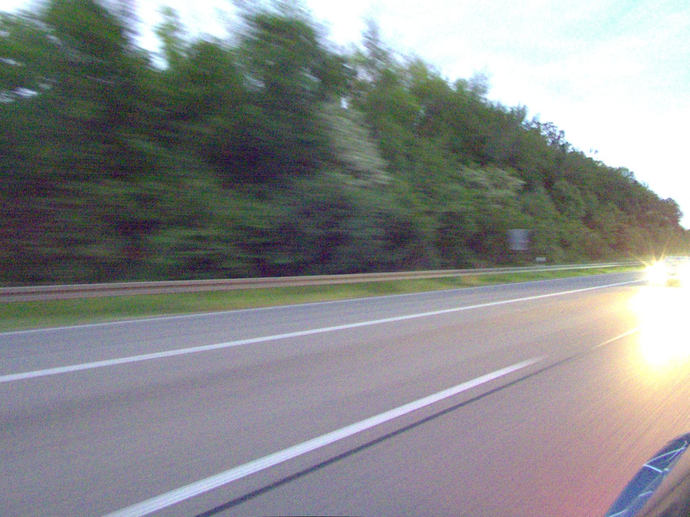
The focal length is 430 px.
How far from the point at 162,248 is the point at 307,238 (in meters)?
8.39

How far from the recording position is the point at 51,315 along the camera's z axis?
29.9 feet

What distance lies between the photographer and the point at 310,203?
24700mm

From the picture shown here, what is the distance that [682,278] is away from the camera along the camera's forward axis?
2256 cm

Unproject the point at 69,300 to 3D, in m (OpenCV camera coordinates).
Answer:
(-6.41, 0.93, 9.53)

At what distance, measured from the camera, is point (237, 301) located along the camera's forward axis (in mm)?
11996

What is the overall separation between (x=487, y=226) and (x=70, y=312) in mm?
38463

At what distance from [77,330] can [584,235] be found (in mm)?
69601

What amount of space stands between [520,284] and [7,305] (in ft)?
69.3

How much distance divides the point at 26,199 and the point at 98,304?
69.1 ft

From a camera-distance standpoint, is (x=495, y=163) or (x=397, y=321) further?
(x=495, y=163)

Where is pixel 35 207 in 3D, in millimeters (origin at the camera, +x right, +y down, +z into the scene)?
(-16515, -2641, 21666)

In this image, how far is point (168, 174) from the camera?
2382 centimetres

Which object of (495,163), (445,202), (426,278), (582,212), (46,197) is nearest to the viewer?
(426,278)

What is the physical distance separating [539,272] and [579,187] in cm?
4928

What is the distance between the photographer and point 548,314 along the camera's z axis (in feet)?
36.5

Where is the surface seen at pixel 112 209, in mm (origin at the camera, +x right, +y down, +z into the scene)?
(-12576, -2539, 22218)

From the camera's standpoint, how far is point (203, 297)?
11979 mm

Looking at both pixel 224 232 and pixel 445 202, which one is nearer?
pixel 224 232

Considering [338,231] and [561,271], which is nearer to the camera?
[338,231]

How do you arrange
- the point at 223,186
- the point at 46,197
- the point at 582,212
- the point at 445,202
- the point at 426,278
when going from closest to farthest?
the point at 426,278 < the point at 46,197 < the point at 223,186 < the point at 445,202 < the point at 582,212

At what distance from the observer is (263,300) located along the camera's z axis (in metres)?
12.6

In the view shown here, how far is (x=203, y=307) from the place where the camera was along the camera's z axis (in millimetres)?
11381
